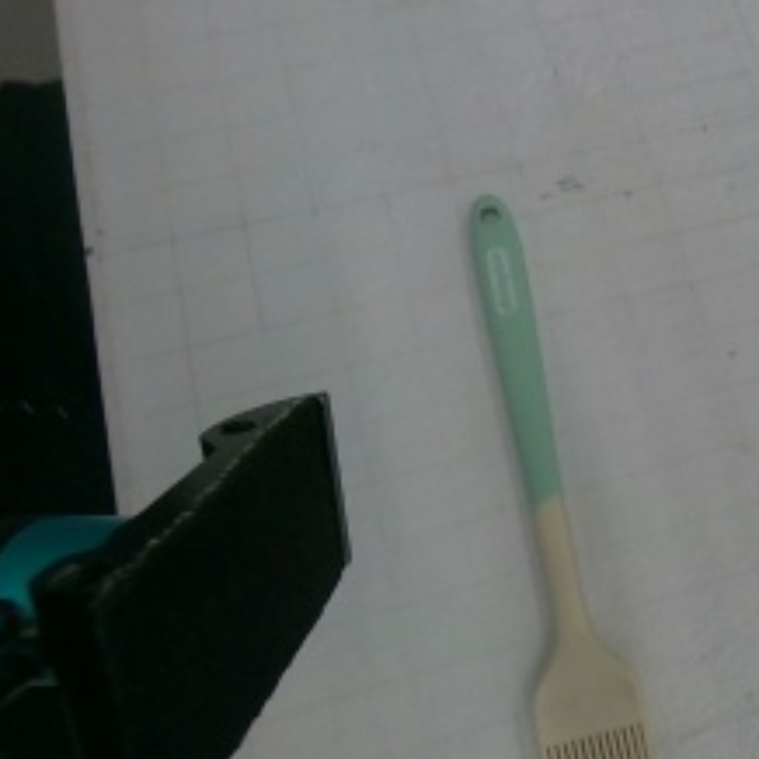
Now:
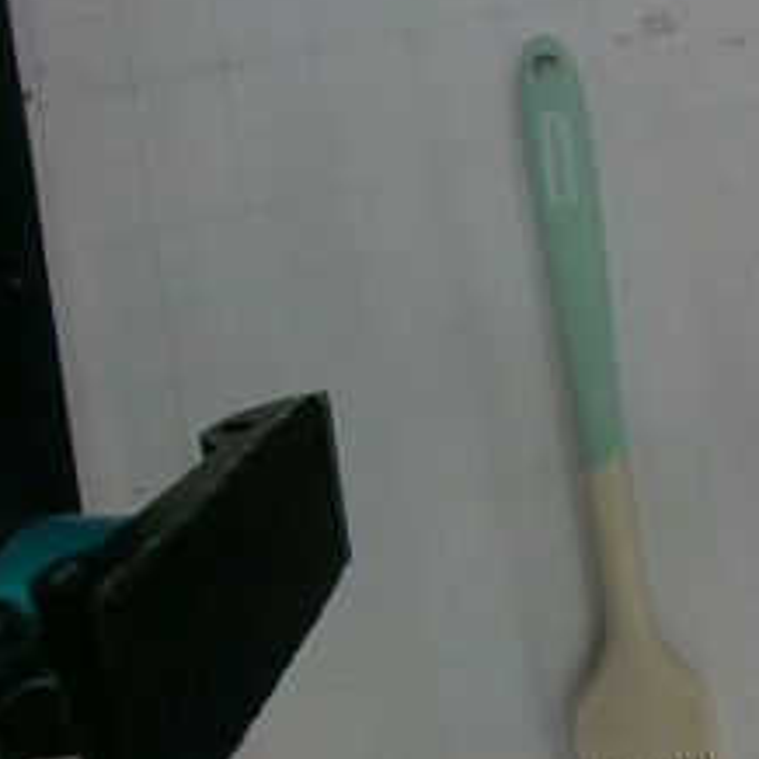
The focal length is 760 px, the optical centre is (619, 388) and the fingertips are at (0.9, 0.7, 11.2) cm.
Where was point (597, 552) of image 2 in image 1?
[544, 571]
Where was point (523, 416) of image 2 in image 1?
[483, 471]
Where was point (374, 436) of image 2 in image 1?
[365, 494]
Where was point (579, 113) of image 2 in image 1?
[515, 247]
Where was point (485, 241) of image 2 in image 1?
[449, 343]
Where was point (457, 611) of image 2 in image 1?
[436, 626]
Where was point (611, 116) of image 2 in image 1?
[539, 249]
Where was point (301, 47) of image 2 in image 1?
[304, 208]
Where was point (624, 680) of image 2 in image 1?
[571, 668]
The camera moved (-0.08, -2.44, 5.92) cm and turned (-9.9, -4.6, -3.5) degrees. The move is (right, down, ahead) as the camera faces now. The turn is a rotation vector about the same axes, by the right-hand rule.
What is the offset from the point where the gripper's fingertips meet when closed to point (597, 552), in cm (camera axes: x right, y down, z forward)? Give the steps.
Match in image 1: (544, 571)
Lens distortion: small
Without the rotation = (544, 571) rotated by (9.9, 4.6, 3.5) degrees = (600, 433)
Shift in y = 433 - 552 = -119 px
Pixels from centre = 433 - 388 = 45 px
Depth = (focal length × move down - pixels from centre × move ahead) / shift = (760 × (-2.44) - 45 × 5.92) / (-119) = (-1854.4 - 266.4) / (-119) = -2120.8 / (-119) = 17.8 cm
Right of the camera = (x - centre x) × depth / focal length = (597 - 619) × 17.8 / 760 = -0.5 cm
Down from the camera = (y - centre y) × depth / focal length = (552 - 388) × 17.8 / 760 = 3.8 cm
Offset = (right, down, depth) - fingertips = (-0.5, 3.8, 17.8) - (0.9, 0.7, 11.2) = (-1.4, 3.1, 6.6) cm
If I closed now, would that point be between the fingertips? no
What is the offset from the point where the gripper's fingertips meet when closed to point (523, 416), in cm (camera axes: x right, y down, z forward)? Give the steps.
Match in image 1: (483, 471)
Lens distortion: small
Without the rotation = (483, 471) rotated by (9.9, 4.6, 3.5) degrees = (545, 333)
Shift in y = 333 - 416 = -83 px
Pixels from centre = 333 - 388 = -55 px
Depth = (focal length × move down - pixels from centre × move ahead) / shift = (760 × (-2.44) - (-55) × 5.92) / (-83) = (-1854.4 - (-325.6)) / (-83) = -1528.8 / (-83) = 18.4 cm
Right of the camera = (x - centre x) × depth / focal length = (523 - 619) × 18.4 / 760 = -2.3 cm
Down from the camera = (y - centre y) × depth / focal length = (416 - 388) × 18.4 / 760 = 0.7 cm
Offset = (right, down, depth) - fingertips = (-2.3, 0.7, 18.4) - (0.9, 0.7, 11.2) = (-3.2, 0.0, 7.2) cm
If I closed now, would that point be between the fingertips? no
